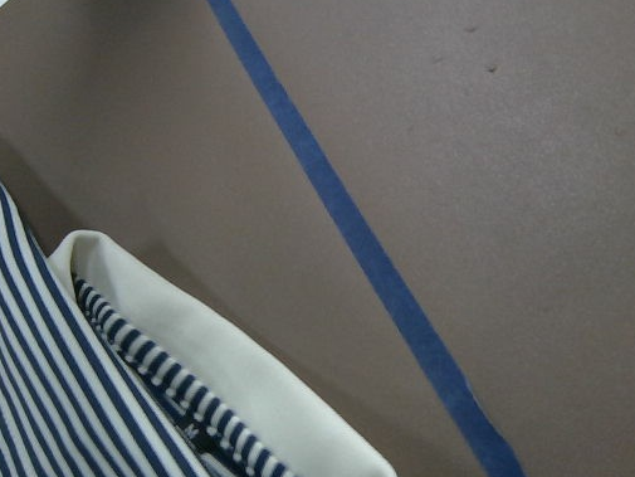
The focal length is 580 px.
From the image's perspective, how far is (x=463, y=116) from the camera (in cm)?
21.0

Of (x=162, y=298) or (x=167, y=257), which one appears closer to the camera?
(x=162, y=298)

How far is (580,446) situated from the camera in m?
0.160

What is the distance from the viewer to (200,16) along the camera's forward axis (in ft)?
0.902

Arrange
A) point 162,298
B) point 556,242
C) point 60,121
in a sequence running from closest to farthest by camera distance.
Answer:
point 556,242 < point 162,298 < point 60,121

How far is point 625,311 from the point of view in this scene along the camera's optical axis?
0.168m

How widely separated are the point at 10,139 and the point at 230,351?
0.178 metres

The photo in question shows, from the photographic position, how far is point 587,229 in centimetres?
18.0

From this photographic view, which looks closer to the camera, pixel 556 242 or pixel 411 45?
pixel 556 242

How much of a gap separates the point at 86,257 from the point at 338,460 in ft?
0.399

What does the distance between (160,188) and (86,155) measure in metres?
0.048

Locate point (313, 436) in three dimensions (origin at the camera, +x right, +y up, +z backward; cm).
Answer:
(-0.1, -5.6, -16.8)

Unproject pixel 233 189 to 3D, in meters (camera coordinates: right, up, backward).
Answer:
(-0.033, 0.020, -0.231)

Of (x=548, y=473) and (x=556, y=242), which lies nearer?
(x=548, y=473)

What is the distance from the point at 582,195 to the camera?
18.4 centimetres

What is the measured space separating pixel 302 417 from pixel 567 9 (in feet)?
0.568

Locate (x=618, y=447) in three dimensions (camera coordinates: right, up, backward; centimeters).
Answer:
(8.1, -5.6, -15.6)

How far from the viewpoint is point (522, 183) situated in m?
0.193

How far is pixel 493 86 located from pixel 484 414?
115 mm

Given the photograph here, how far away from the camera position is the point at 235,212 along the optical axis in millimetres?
227

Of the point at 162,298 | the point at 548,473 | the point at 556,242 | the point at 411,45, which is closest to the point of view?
the point at 548,473

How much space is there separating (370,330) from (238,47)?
0.475 feet

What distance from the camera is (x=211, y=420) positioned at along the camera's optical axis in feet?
0.599
